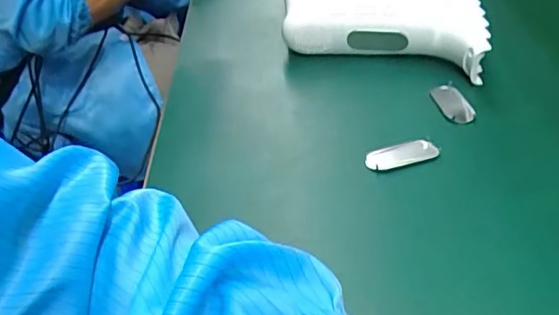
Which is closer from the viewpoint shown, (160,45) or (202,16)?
(202,16)

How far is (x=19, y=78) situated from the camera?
0.854 meters

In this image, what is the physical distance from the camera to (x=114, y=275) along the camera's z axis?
24.4 cm

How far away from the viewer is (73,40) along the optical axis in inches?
31.16

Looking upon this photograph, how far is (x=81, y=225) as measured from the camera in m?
0.247

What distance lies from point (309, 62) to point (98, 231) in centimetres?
37.0

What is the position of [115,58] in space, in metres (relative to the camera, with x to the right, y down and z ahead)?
(-0.288, -0.173, 0.901)

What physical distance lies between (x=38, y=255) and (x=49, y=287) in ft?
0.054

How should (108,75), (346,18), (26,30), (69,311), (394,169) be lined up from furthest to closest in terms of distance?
(108,75) → (26,30) → (346,18) → (394,169) → (69,311)

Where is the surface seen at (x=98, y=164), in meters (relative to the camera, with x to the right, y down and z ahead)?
(-0.099, 0.004, 0.284)

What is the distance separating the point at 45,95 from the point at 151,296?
0.737m

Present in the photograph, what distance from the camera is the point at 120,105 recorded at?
890mm

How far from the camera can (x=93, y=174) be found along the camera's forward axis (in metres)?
0.280

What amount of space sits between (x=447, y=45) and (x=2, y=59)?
0.692 metres

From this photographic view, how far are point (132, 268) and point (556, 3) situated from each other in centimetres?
126.7

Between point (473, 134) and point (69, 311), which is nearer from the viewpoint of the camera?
point (69, 311)

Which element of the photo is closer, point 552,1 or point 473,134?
point 473,134

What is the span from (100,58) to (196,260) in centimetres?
76.5

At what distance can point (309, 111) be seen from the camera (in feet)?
1.668

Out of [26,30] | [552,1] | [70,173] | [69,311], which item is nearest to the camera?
[69,311]

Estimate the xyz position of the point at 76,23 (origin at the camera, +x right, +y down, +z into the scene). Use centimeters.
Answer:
(-29.8, -19.6, 74.8)

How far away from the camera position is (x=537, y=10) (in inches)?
49.17

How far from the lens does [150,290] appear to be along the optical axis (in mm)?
227
